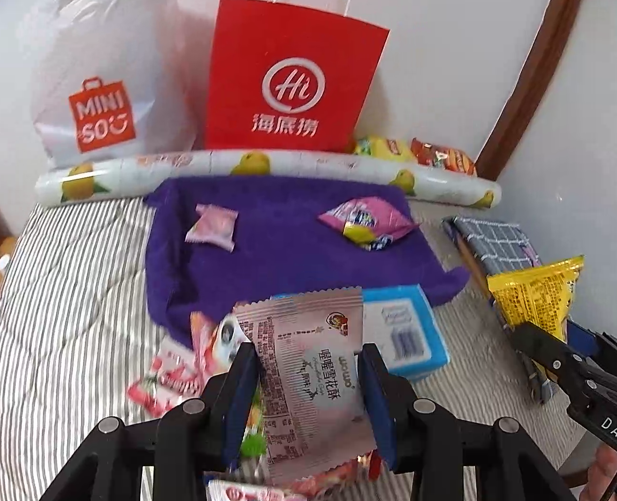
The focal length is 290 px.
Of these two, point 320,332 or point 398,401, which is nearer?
point 398,401

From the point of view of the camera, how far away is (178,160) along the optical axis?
0.342 metres

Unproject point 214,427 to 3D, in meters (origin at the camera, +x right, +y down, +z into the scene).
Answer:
(-0.025, 0.046, 0.065)

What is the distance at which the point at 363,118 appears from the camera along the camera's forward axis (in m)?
0.547

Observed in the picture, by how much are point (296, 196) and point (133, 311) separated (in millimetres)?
261

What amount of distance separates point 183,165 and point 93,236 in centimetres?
15.0

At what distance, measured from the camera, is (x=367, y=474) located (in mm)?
198

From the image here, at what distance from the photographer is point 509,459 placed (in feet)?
0.146

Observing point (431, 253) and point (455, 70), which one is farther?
point (455, 70)

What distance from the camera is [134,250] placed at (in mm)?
304

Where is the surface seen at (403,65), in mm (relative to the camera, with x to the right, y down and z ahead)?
(183, -365, 469)

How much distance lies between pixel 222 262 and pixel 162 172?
0.489 feet

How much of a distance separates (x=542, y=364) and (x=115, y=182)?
466 millimetres

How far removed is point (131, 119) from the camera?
296 mm

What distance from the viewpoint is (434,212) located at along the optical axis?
0.517m

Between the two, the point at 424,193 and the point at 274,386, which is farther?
the point at 424,193

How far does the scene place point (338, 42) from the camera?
0.314 meters

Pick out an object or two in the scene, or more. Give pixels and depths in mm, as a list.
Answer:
- purple towel (284,250): 353 mm
- pink nougat packet (313,368): 112 mm
- bed (69,316): 227 mm
- blue box (403,332): 243 mm
